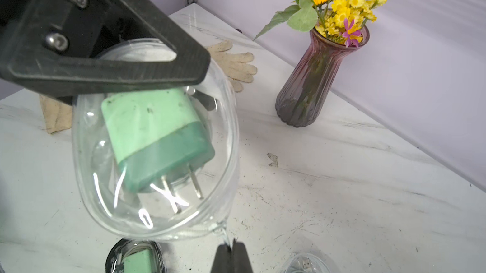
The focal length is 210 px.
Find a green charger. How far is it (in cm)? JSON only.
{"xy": [159, 136], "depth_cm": 9.3}
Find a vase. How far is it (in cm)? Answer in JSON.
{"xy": [304, 91], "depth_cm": 43.0}
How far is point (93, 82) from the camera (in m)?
0.092
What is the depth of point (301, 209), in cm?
40.5
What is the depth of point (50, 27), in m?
0.089
